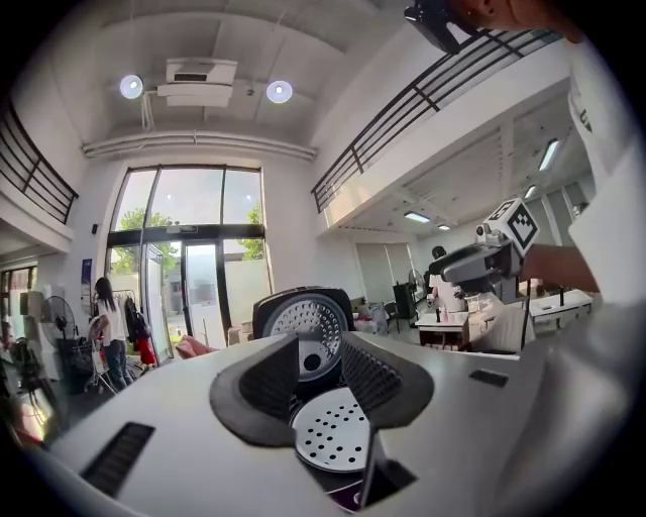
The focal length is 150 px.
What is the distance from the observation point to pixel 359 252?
4249 mm

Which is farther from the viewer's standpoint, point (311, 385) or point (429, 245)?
point (429, 245)

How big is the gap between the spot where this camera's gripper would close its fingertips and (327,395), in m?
0.36

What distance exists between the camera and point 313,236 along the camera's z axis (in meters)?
3.53

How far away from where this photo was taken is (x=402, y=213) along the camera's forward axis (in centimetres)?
340.6

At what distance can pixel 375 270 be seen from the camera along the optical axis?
173.96 inches

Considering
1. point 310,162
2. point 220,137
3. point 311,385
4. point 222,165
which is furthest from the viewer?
point 310,162

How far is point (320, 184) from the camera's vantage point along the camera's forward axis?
3.46 meters

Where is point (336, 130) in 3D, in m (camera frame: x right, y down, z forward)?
(0.420, -2.963, 2.902)

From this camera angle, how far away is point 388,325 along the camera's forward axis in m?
3.58

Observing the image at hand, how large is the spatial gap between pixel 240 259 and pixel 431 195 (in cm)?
418.1

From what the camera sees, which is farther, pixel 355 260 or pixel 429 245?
pixel 429 245

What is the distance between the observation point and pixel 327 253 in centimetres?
361.0

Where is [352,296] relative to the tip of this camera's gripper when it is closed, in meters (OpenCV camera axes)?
(0.854, 0.896, 3.609)

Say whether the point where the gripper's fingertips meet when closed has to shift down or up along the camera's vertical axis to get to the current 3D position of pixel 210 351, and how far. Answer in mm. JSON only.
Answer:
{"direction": "down", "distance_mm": 1048}

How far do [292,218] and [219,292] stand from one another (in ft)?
7.05

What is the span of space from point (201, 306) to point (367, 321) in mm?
3131

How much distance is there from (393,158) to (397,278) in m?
4.08

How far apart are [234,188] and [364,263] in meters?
3.91

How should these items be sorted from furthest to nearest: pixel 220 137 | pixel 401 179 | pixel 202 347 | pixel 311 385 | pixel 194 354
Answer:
pixel 220 137 → pixel 401 179 → pixel 202 347 → pixel 194 354 → pixel 311 385

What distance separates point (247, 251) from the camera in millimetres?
2992

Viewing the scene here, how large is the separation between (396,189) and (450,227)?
4.18 m

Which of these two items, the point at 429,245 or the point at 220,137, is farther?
the point at 429,245

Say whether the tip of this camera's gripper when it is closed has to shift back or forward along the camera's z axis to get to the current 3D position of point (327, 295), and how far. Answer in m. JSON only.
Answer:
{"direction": "forward", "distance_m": 0.274}

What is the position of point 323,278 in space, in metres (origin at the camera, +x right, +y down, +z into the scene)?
(0.112, 0.440, 3.406)

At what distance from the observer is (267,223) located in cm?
305.1

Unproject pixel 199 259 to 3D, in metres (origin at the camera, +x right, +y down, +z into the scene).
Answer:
(-2.266, 0.005, 2.474)
